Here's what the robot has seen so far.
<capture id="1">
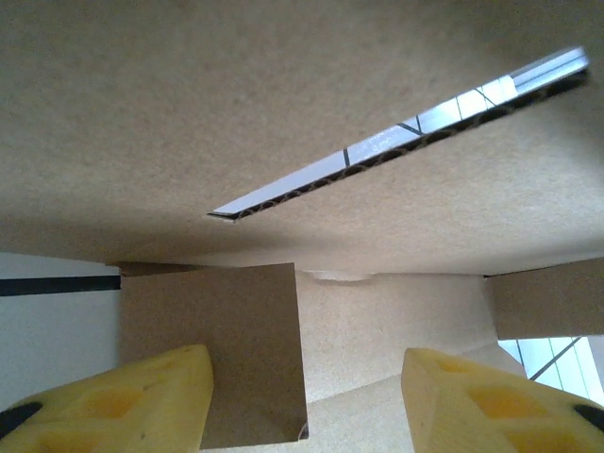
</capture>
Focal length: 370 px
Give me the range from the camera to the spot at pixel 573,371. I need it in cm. 41.7 centimeters
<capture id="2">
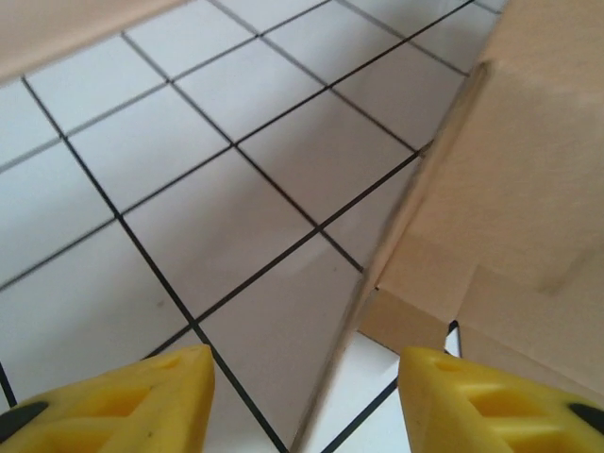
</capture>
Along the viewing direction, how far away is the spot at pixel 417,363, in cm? 8.1 centimeters
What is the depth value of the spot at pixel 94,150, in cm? 29.3 centimeters
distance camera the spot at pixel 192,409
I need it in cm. 7.7 centimeters
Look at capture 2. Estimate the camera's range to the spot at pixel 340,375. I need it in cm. 20.5 centimeters
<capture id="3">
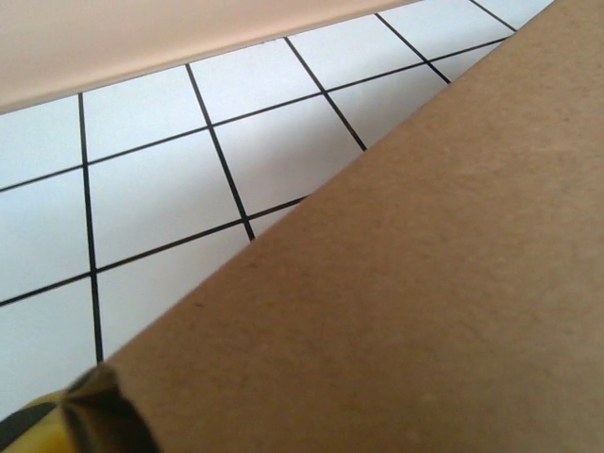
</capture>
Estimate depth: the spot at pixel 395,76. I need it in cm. 32.1 centimeters
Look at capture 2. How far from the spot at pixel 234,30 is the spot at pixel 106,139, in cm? 16.8 centimeters
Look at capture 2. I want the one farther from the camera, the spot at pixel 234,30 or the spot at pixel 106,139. the spot at pixel 234,30
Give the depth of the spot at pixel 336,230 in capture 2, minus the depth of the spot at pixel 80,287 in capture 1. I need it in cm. 15.5 centimeters
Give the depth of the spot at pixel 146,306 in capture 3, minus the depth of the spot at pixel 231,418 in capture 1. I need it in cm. 12.1 centimeters
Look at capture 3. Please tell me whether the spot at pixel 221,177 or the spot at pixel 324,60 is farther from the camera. the spot at pixel 324,60
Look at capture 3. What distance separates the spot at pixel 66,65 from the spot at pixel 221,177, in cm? 21.8 centimeters
